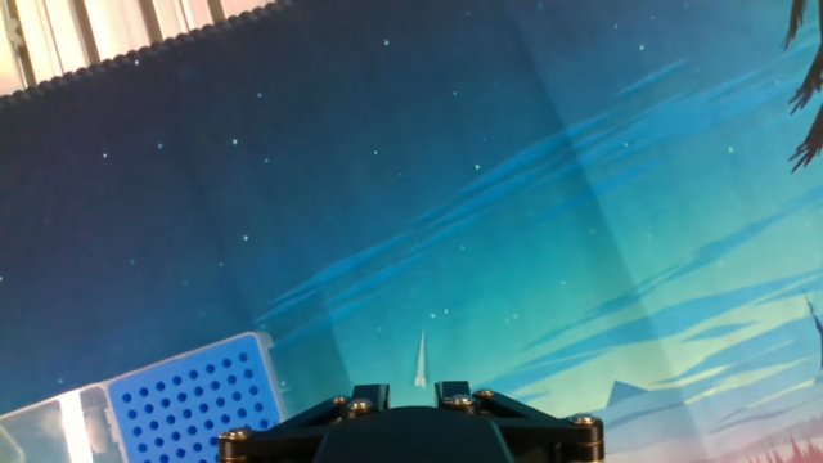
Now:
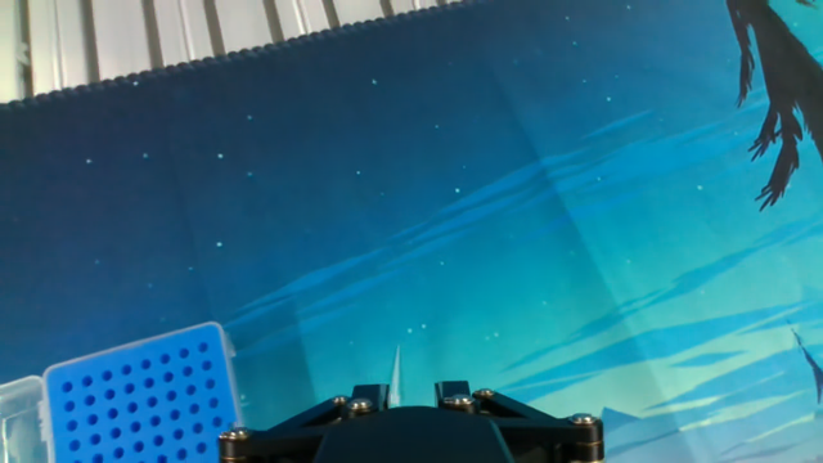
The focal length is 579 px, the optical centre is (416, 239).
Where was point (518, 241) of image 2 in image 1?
[539, 219]
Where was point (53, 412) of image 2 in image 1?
[119, 420]
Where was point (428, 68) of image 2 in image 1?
[444, 23]
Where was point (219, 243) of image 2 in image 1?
[245, 237]
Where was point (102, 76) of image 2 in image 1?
[101, 56]
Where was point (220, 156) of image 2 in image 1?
[234, 141]
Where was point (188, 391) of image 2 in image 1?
[234, 398]
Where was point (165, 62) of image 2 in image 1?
[163, 34]
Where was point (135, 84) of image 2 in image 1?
[136, 63]
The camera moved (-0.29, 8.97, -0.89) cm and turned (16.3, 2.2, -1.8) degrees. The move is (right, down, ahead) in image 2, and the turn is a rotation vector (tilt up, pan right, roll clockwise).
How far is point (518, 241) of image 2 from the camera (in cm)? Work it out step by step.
Match in image 1: (539, 219)
Lens distortion: small
Corrected for the turn = (539, 219) rotated by (-16.3, -2.2, 1.8) degrees = (517, 390)
Disparity in y = 390 - 241 = 149 px
Pixels from centre = 390 - 239 = 151 px
Depth = (focal length × move down - pixels from centre × move ahead) / disparity = (579 × 8.97 - 151 × (-0.89)) / 149 = (5193.63 - (-134.39)) / 149 = 5328.02 / 149 = 35.8 cm
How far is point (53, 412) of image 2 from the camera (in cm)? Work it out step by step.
Match in image 1: (119, 420)
Lens distortion: small
Corrected for the turn = (119, 420) rotated by (-16.3, -2.2, 1.8) degrees = (35, 619)
Disparity in y = 619 - 412 = 207 px
Pixels from centre = 619 - 239 = 380 px
Depth = (focal length × move down - pixels from centre × move ahead) / disparity = (579 × 8.97 - 380 × (-0.89)) / 207 = (5193.63 - (-338.2)) / 207 = 5531.83 / 207 = 26.7 cm
